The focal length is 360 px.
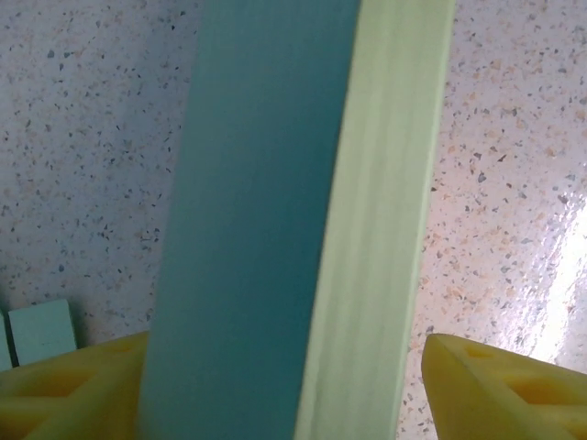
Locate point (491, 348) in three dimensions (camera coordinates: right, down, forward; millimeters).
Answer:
(44, 29, 78)

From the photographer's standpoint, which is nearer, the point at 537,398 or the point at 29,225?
the point at 537,398

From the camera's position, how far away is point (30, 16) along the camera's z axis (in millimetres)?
185

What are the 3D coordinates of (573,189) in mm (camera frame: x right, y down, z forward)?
(119, -13, 150)

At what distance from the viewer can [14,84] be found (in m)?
0.184

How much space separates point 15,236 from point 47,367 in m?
0.146

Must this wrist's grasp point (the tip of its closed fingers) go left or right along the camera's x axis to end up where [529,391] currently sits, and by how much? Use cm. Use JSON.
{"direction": "right", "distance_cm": 4.5}

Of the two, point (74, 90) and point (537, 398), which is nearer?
point (537, 398)

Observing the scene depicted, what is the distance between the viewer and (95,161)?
177mm

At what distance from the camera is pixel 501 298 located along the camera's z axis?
0.151 meters

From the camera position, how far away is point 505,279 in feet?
0.497

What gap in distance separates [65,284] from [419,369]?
173mm

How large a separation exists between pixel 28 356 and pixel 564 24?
28.7 centimetres

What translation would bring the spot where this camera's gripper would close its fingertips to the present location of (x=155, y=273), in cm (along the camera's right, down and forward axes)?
(-6.8, -0.8, 7.8)

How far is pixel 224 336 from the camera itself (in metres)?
0.056

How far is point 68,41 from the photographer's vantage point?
0.182m

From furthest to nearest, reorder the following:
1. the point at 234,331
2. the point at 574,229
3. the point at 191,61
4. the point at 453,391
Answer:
the point at 191,61
the point at 574,229
the point at 453,391
the point at 234,331

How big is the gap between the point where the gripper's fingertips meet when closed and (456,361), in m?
0.038

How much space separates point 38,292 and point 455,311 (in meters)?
0.200

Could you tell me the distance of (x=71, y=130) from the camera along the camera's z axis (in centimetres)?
17.9

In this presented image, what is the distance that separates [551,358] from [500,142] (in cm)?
9.4

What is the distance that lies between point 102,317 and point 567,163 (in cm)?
22.3

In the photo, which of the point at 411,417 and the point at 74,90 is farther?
the point at 74,90

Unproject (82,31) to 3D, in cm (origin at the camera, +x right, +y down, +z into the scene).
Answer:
(-10.8, -9.6, 18.1)

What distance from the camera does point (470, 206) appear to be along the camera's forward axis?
6.09 inches

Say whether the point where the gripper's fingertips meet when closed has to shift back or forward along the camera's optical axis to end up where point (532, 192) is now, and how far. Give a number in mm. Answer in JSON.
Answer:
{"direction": "forward", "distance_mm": 59}

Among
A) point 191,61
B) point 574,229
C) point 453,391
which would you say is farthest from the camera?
point 191,61
